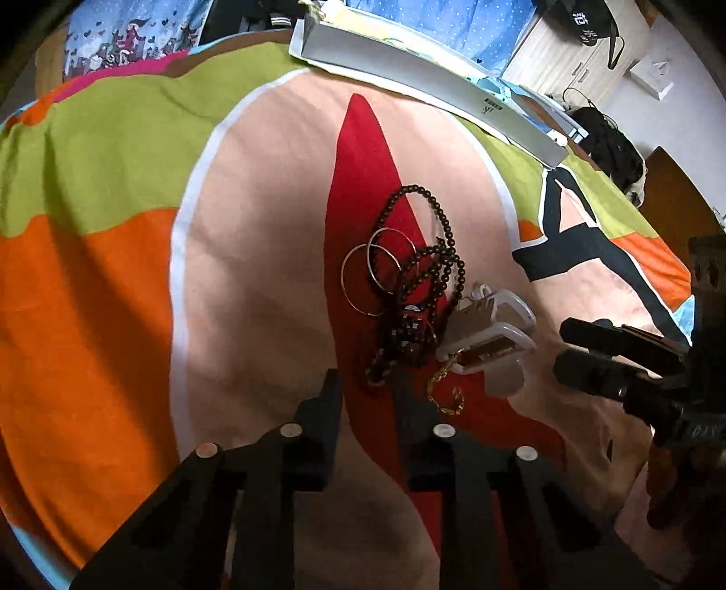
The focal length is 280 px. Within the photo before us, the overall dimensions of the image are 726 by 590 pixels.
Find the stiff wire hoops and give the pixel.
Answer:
[377, 268]

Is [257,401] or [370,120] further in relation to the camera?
[370,120]

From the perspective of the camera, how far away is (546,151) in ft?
0.836

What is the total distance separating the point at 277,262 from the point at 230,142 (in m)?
0.078

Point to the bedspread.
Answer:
(114, 272)

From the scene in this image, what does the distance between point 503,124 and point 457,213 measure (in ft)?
0.455

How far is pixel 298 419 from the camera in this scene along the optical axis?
86mm

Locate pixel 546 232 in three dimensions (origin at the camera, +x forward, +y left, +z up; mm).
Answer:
(254, -201, 82)

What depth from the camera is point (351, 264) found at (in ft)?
0.531

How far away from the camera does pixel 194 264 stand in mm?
112

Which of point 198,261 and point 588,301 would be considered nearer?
point 198,261

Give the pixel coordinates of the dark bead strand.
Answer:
(431, 268)

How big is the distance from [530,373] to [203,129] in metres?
0.281

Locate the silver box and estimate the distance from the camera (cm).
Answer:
[431, 77], 17.4 cm

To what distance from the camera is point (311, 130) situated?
152 millimetres

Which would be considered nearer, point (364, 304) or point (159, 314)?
point (159, 314)

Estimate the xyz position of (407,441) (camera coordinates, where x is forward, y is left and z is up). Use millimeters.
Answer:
(77, -13, -41)

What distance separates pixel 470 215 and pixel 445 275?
0.223 feet

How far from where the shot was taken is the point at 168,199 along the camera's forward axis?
111 mm

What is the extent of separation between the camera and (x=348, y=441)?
0.389 ft

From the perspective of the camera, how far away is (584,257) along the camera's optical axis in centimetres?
27.4

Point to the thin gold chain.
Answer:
(439, 374)
